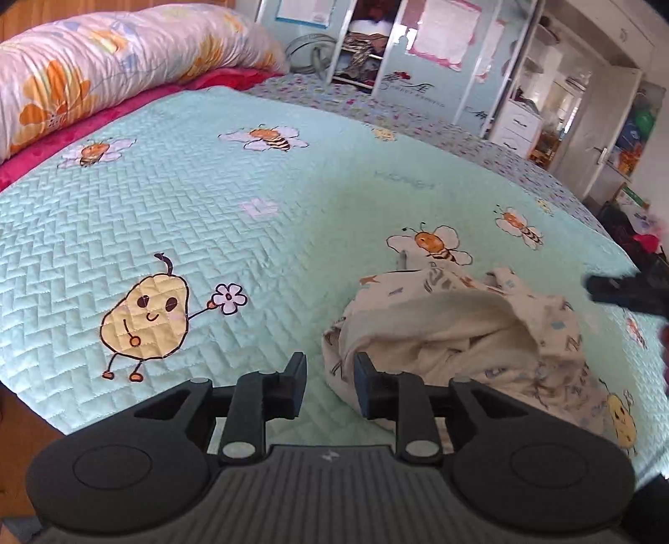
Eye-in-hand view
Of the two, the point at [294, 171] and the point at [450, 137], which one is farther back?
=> point at [450, 137]
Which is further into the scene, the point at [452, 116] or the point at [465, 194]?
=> point at [452, 116]
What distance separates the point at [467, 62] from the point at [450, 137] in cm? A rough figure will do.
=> 137
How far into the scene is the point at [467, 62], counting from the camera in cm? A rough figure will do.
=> 174
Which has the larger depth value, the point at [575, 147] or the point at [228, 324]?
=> point at [575, 147]
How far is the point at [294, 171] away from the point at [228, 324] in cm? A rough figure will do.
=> 31
